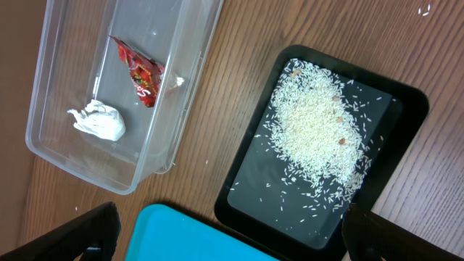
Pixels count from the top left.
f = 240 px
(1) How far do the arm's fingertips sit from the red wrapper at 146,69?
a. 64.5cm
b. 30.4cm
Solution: b.
